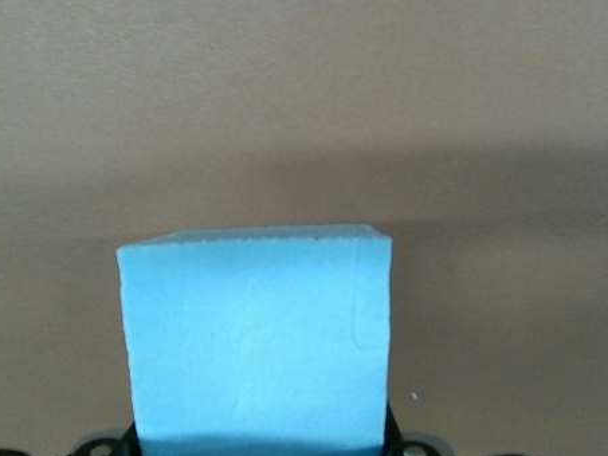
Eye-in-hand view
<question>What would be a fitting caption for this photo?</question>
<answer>A light blue block in front of a plain brown surface.</answer>
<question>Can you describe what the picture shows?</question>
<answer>A light blue block with a slightly rough top edge sits at the bottom of the view, with black gripper parts on either side and a plain brown surface behind it.</answer>
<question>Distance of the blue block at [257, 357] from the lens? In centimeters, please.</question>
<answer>11</answer>
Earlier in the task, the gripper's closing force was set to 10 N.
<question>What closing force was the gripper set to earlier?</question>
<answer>The gripper's closing force was set to 10 N.</answer>
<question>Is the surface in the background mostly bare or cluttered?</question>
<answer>Mostly bare</answer>
